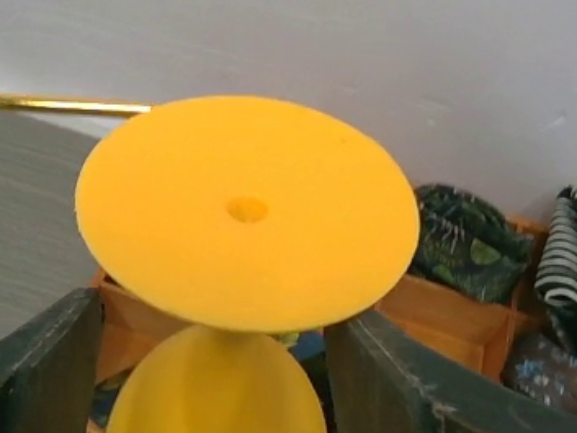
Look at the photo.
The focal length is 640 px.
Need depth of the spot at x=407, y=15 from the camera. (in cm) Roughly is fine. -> 42cm.
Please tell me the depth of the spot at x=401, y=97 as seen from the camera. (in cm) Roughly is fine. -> 47cm.
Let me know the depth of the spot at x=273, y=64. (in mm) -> 475mm.
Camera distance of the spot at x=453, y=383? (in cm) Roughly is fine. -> 9cm.
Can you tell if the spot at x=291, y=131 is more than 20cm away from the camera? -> No.
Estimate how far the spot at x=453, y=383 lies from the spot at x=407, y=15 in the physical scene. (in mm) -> 369mm.
